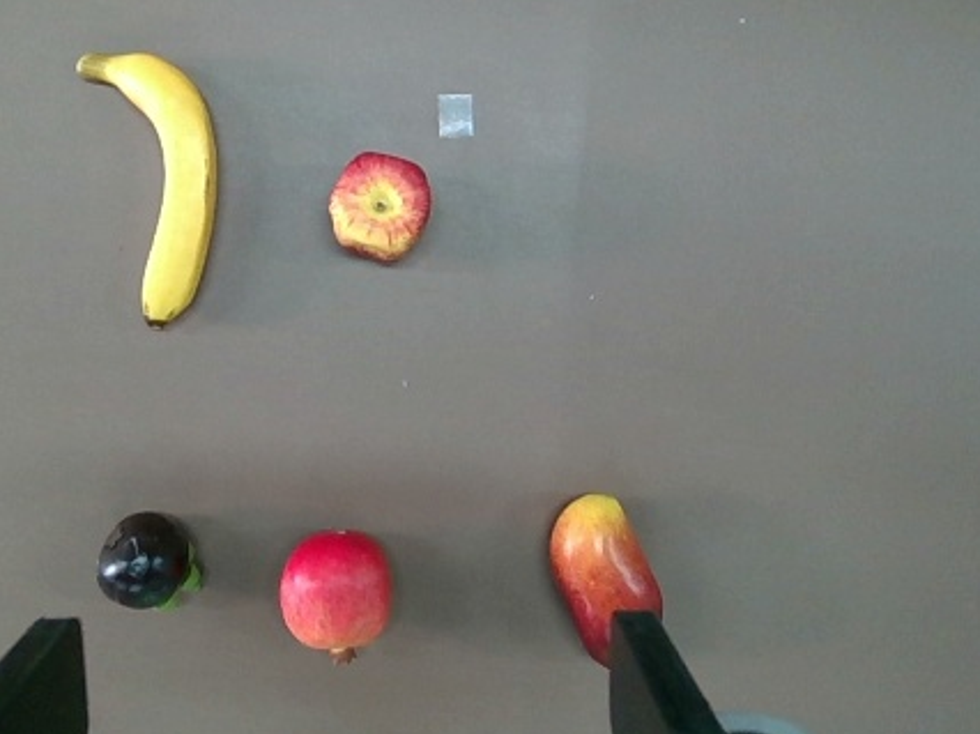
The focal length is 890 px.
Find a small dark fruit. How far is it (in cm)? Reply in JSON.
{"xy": [146, 560], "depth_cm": 57.9}
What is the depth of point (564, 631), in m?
0.646
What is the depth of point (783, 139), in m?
0.634
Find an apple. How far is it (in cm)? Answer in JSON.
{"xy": [383, 208], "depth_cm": 57.3}
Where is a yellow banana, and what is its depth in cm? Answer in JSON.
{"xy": [178, 185], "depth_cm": 59.0}
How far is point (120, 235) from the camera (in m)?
0.625
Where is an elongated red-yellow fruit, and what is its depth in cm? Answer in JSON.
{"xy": [603, 576], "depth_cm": 59.1}
